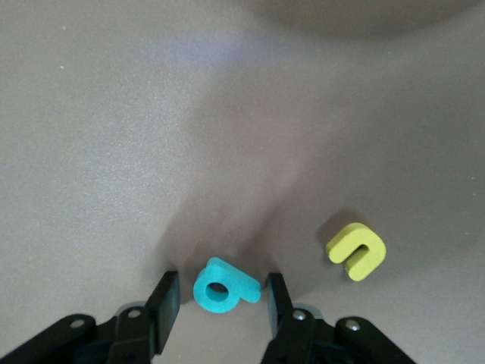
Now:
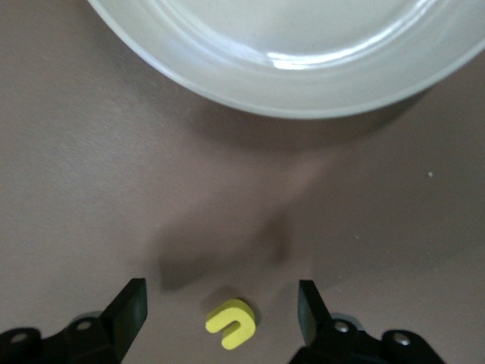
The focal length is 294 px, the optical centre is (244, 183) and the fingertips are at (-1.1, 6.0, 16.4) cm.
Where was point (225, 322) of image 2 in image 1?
[350, 248]
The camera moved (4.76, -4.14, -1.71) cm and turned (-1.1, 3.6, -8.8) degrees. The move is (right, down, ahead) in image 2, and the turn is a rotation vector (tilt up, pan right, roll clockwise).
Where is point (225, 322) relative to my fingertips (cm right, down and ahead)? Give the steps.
Match in image 1: (350, 248)
Lens distortion: small
Corrected for the turn = (350, 248) rotated by (1.1, -3.6, 8.8) degrees = (319, 255)
Shift in x = 319 - 225 = 94 px
Pixels from centre = 319 - 244 = 75 px
Depth = (focal length * move right - pixels from centre * move ahead) / shift = (294 * 4.76 - 75 * (-1.71)) / 94 = (1399.44 - (-128.25)) / 94 = 1527.69 / 94 = 16.3 cm
Right of the camera = (x - centre x) * depth / focal length = (225 - 244) * 16.3 / 294 = -1.1 cm
Down from the camera = (y - centre y) * depth / focal length = (322 - 183) * 16.3 / 294 = 7.7 cm
Offset = (right, down, depth) - fingertips = (-1.1, 7.7, 16.3) - (-1.1, 6.0, 16.4) = (0.0, 1.7, -0.1) cm
Between the fingers? maybe
